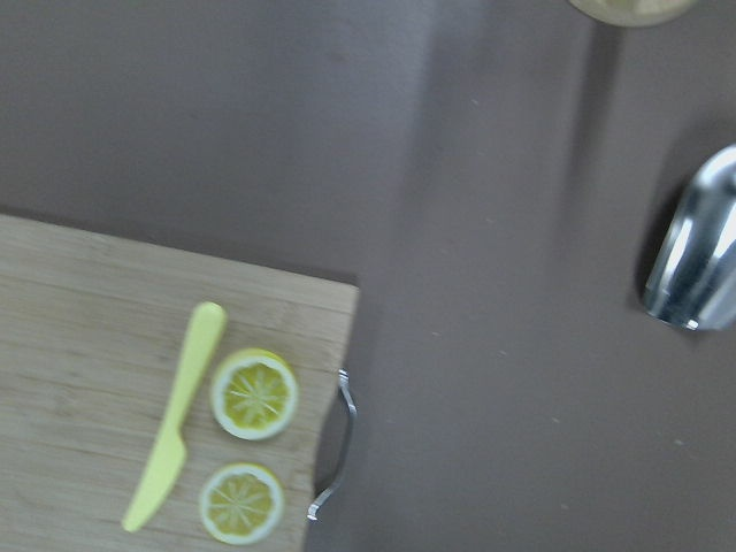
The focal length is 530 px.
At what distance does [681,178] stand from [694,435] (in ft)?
0.668

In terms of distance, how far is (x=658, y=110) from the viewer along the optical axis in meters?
0.413

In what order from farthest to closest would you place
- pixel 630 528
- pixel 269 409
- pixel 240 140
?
pixel 630 528 → pixel 240 140 → pixel 269 409

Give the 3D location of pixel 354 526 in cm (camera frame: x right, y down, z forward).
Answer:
(-1.1, 19.3, 40.7)

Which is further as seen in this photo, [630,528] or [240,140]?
[630,528]

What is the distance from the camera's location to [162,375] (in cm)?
37.7

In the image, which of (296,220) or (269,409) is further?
(296,220)

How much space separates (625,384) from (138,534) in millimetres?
381

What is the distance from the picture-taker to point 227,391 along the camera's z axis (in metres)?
0.366

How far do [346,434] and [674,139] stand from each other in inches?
13.43

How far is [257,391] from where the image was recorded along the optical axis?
0.368 m

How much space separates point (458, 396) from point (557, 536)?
138mm

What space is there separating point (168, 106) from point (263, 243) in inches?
4.80

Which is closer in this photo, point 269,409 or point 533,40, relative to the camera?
point 269,409

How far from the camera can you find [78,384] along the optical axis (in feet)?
1.229

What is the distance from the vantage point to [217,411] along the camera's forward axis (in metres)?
0.367

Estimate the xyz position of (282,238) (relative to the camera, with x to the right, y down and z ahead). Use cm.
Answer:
(-6.5, -2.7, 39.8)

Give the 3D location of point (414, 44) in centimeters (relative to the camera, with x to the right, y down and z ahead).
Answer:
(3.4, -17.4, 40.1)

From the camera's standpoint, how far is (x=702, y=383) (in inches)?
16.59

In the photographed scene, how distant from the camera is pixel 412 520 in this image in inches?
16.13

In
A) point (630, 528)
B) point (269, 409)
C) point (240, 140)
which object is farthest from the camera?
point (630, 528)

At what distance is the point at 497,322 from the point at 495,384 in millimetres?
48

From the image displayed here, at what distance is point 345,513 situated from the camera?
406 mm
